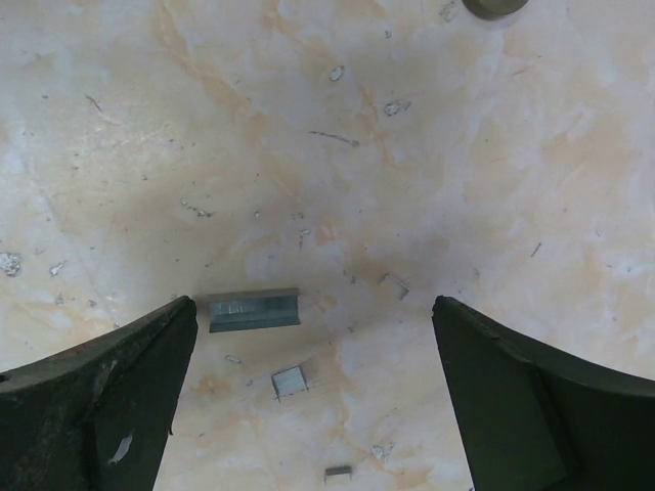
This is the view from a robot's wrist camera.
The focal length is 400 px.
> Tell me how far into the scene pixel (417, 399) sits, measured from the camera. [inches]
About 7.3 inches.
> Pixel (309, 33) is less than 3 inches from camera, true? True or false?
False.
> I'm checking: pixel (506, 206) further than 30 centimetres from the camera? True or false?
False.
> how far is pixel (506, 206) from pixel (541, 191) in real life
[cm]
About 1.8 centimetres.
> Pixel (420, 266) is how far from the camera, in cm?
About 16.8 centimetres.
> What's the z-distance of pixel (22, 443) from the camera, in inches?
About 2.4 inches.
